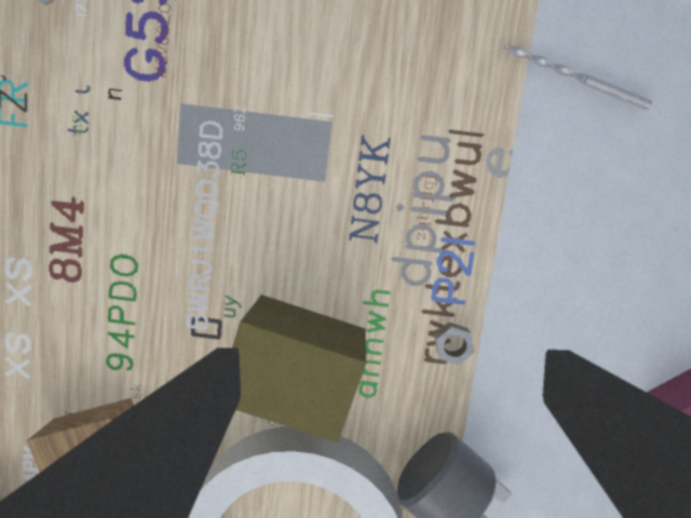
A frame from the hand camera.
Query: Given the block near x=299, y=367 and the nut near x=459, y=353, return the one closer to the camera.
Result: block
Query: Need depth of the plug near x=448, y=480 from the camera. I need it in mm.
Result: 227
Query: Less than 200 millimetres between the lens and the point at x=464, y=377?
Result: No.
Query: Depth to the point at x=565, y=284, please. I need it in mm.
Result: 246
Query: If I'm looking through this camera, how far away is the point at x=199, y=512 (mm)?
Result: 244
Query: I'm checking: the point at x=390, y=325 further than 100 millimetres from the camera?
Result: Yes.
